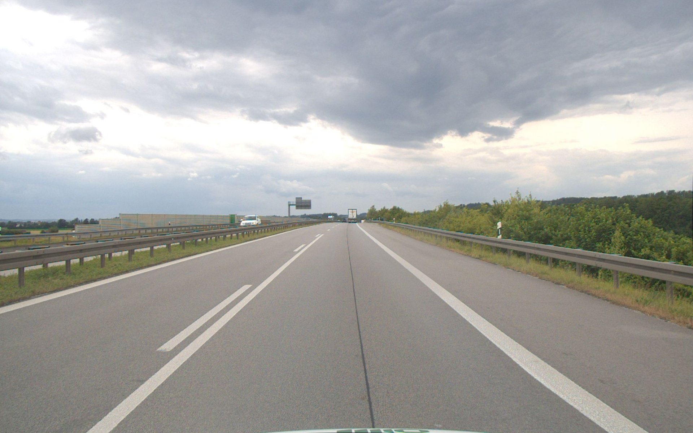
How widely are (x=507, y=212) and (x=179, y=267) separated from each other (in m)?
17.6

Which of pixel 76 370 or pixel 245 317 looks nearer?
pixel 76 370

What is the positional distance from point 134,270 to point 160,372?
10724 mm

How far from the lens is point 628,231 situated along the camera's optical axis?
2144 centimetres

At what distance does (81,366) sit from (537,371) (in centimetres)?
461

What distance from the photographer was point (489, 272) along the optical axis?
15.9 meters

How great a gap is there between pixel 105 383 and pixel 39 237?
1690 inches

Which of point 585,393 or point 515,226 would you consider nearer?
point 585,393

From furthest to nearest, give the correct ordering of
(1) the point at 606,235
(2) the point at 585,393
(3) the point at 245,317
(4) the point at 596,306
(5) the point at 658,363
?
1. (1) the point at 606,235
2. (4) the point at 596,306
3. (3) the point at 245,317
4. (5) the point at 658,363
5. (2) the point at 585,393

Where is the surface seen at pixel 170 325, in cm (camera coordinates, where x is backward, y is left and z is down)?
(-800, 249, 147)

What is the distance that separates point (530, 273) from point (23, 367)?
41.3 ft

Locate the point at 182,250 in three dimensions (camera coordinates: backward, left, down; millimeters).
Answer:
(-23422, 6817, 1432)

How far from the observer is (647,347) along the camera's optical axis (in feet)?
22.9

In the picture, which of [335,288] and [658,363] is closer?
[658,363]

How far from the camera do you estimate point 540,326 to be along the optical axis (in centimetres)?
821

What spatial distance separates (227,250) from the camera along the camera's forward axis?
24.6 metres

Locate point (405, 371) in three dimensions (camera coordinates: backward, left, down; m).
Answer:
(-5.82, -0.53, 1.51)

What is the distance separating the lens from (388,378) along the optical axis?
5.53 meters

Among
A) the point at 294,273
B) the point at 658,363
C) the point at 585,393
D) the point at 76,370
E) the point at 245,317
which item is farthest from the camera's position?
the point at 294,273

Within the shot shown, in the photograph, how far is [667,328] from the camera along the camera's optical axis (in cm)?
813

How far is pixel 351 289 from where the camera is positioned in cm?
1202

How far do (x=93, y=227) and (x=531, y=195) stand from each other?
4078 cm

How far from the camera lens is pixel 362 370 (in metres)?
5.98
